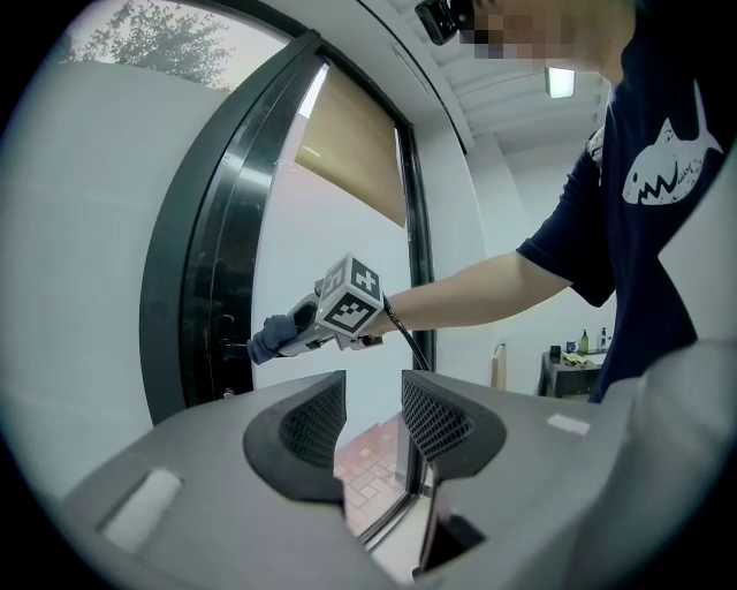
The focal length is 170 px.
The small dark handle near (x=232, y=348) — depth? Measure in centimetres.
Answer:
roughly 25.2 cm
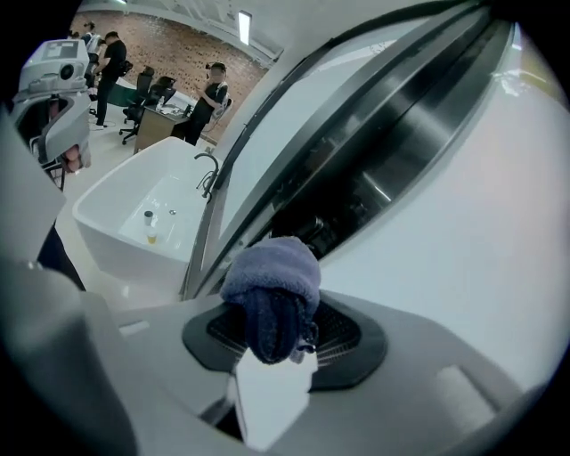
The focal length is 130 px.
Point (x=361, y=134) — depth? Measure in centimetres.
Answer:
roughly 12.9 cm
